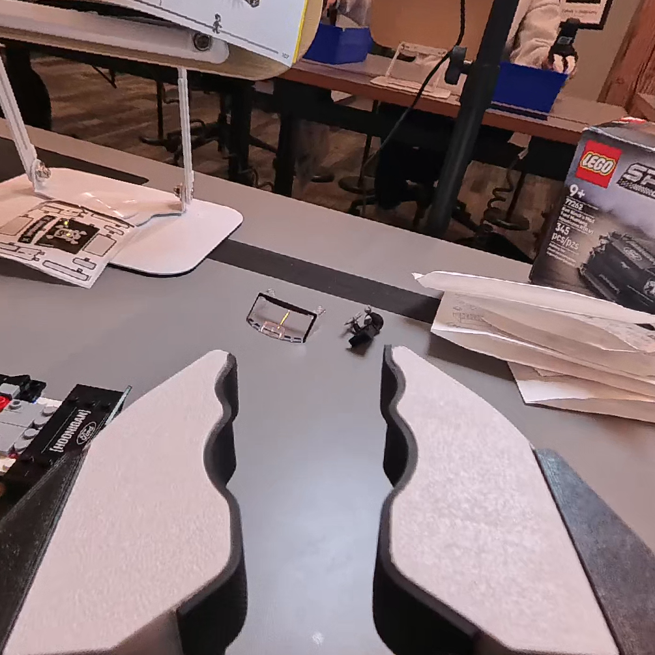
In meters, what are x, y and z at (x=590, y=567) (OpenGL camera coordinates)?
(0.036, -0.033, -0.070)

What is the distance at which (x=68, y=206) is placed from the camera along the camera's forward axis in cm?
46.1

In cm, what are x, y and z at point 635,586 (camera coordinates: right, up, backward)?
(4.1, -3.5, -6.7)

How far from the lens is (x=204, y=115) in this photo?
12.346ft

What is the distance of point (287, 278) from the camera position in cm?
45.5

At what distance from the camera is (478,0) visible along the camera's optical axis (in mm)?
1533

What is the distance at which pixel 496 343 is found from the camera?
0.37 meters

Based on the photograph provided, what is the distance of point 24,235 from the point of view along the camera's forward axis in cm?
41.0

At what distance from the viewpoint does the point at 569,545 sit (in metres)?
0.07

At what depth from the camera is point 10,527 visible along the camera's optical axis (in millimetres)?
73

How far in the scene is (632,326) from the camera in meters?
0.35
